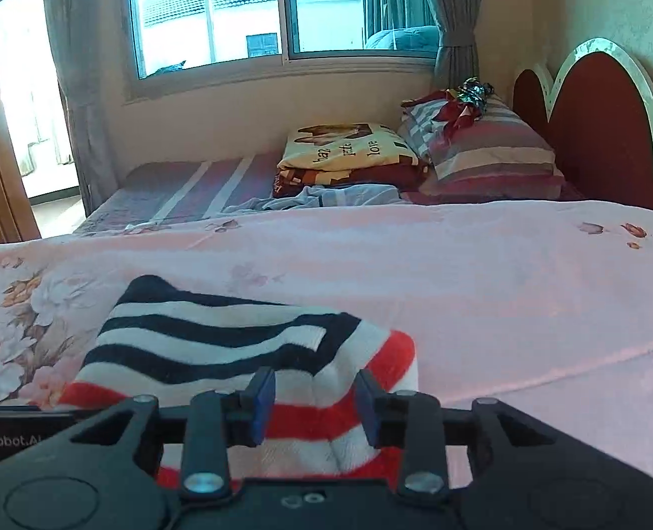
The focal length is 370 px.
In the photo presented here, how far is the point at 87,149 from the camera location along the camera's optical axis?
5.179 ft

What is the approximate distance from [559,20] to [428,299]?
1676 mm

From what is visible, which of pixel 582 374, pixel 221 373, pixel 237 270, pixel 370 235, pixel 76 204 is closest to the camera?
pixel 221 373

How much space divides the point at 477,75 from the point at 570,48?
1.618ft

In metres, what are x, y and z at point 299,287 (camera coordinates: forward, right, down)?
(0.319, -0.023, 0.020)

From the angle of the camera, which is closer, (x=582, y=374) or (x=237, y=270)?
(x=582, y=374)

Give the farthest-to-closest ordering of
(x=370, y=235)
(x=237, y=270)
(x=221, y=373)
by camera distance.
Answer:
(x=370, y=235), (x=237, y=270), (x=221, y=373)

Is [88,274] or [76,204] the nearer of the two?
[88,274]

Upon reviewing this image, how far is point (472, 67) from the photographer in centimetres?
147.9

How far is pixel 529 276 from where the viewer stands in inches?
12.13

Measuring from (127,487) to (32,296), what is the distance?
423mm

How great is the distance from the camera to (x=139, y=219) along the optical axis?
1187mm

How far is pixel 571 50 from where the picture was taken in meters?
1.111

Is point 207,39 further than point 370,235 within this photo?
Yes

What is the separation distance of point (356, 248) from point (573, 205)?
318 mm

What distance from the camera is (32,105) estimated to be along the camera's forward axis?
8.096 ft

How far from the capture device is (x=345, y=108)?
1652 mm

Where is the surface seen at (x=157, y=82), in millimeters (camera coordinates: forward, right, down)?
(1592, -843, -943)

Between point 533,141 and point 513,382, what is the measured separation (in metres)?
1.099

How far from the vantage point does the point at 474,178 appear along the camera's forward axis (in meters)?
1.069

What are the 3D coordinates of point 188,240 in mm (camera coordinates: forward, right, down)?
(401, -155, -29)

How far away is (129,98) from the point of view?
161.4 cm

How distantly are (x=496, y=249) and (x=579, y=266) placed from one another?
0.092m
